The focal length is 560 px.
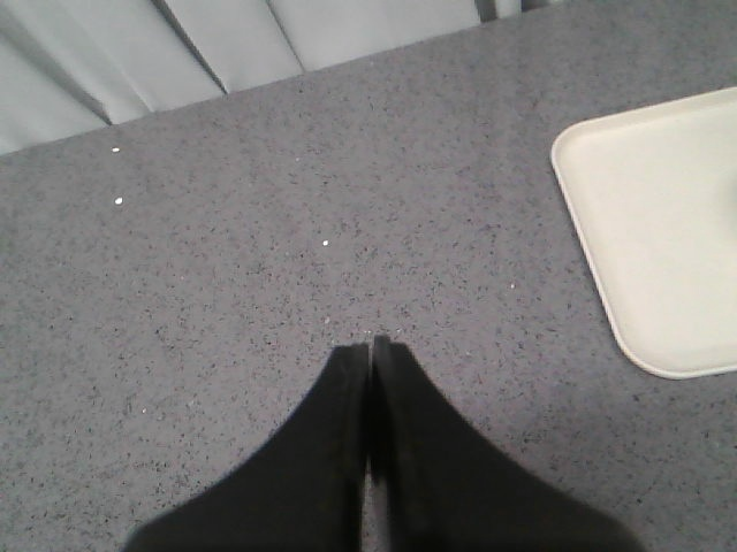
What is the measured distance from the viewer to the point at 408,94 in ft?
1.82

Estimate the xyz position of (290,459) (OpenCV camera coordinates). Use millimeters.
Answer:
(-10, 28, 75)

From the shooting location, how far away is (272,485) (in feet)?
0.22

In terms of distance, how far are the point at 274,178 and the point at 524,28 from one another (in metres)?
0.29

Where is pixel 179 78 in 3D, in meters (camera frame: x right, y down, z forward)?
(-0.200, -0.181, 0.598)

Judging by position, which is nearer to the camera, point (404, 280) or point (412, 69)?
point (404, 280)

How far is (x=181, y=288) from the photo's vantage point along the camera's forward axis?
19.52 inches

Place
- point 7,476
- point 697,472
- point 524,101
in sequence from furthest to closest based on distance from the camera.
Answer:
point 524,101 → point 7,476 → point 697,472

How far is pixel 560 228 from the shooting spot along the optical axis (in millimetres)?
436

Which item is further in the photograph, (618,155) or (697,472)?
(618,155)

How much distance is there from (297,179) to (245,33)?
0.16 meters

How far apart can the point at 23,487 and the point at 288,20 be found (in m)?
0.47

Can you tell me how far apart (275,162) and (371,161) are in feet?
0.32

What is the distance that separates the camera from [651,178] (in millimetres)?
437

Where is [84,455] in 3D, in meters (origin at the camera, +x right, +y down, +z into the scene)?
(-0.216, 0.156, 0.432)

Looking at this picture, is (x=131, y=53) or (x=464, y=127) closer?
(x=464, y=127)

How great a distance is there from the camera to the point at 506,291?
420mm

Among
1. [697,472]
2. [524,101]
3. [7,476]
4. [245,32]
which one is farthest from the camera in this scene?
[245,32]

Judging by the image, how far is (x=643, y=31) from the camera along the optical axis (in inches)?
20.61

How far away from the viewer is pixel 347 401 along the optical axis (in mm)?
94

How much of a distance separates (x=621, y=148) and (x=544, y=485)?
1.456 feet

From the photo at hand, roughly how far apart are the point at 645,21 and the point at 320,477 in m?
0.58

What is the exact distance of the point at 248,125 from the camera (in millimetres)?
587
